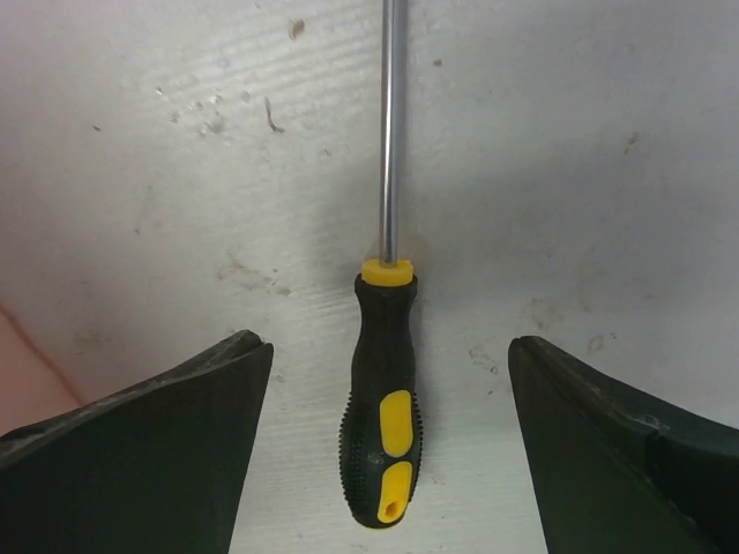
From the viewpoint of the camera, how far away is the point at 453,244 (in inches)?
6.72

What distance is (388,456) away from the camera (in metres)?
0.175

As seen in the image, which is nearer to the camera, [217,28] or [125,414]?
[125,414]

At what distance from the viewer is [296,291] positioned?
18.7cm

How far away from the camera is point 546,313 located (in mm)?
175

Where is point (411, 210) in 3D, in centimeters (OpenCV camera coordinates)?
(1.4, -2.2, 16.9)

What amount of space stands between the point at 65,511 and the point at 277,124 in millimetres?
130

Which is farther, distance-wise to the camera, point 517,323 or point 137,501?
point 517,323

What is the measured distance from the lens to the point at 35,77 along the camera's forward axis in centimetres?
17.1

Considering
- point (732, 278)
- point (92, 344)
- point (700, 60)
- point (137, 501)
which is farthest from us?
point (92, 344)

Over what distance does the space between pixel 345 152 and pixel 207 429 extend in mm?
97

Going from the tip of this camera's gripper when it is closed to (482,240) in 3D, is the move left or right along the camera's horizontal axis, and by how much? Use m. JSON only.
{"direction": "right", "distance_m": 0.033}

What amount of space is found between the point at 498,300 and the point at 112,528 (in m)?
0.136

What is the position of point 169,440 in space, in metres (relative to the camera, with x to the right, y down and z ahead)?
(-0.034, 0.028, 0.087)

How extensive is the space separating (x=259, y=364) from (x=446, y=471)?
0.354 feet

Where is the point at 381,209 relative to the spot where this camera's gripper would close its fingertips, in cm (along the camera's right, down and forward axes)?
(-0.1, -4.0, 1.7)

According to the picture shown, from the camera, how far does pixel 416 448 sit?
0.590ft

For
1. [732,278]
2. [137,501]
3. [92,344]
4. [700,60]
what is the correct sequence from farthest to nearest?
[92,344], [732,278], [700,60], [137,501]

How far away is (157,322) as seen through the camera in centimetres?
20.1

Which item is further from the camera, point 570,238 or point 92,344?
point 92,344

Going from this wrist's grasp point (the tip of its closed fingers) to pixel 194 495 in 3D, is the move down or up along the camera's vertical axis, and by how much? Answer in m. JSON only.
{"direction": "down", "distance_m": 0.024}

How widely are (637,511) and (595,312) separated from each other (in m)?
0.112

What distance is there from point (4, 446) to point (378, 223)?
0.406 feet

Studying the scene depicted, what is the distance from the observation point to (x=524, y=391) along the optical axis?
132 mm

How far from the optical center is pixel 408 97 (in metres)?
0.155

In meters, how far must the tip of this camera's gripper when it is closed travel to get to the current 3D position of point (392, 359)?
0.024

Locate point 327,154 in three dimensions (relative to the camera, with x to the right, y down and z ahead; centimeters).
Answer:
(-1.4, -4.0, 16.6)
